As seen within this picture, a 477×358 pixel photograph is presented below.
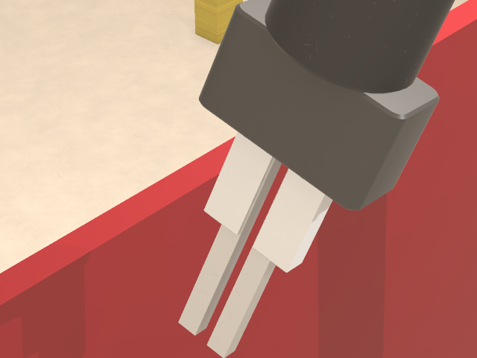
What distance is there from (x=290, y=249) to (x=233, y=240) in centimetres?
3.4

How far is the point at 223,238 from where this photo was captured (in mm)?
687

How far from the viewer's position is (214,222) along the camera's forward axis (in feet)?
2.598

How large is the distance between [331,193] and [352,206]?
1.1 cm

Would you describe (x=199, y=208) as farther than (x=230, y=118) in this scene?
Yes

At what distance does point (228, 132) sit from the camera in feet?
9.719

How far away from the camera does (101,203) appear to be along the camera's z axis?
9.030ft

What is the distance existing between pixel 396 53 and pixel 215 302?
188 mm

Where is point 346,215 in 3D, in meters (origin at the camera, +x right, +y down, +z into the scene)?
(0.070, 0.024, 0.899)

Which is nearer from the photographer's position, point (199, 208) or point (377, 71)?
point (377, 71)

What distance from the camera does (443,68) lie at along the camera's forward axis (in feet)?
3.004

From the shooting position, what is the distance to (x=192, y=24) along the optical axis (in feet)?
11.021

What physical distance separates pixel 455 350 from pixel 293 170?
0.521 meters

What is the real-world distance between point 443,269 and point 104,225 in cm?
37.4

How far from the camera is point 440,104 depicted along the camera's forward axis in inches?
36.68

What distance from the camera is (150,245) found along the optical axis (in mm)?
756

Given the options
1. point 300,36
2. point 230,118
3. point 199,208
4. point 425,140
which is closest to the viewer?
point 300,36

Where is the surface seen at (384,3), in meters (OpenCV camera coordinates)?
(0.060, -0.072, 0.570)

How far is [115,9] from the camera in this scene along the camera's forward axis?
3.426 metres

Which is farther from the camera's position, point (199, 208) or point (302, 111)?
point (199, 208)

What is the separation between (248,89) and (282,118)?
0.069 ft

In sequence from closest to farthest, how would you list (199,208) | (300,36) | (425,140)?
(300,36), (199,208), (425,140)

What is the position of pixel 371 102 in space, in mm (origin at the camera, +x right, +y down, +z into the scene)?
(57, -33, 597)
